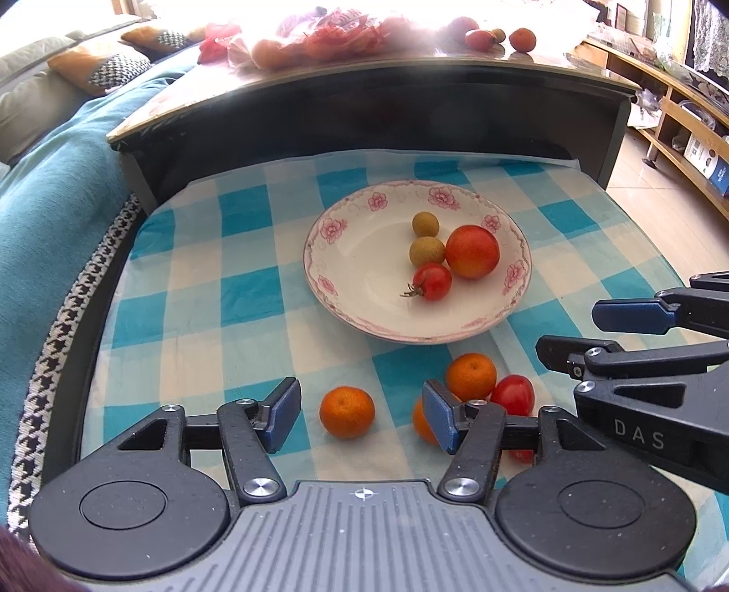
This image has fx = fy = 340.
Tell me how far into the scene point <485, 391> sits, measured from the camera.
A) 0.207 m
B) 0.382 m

A

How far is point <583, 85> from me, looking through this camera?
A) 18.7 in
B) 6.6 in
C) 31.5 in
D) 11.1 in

D

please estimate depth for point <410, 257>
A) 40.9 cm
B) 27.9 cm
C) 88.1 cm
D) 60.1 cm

B

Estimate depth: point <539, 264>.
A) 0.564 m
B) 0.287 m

B

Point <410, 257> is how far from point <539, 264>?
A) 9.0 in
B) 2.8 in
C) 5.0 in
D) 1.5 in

C

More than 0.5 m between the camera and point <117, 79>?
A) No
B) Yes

B

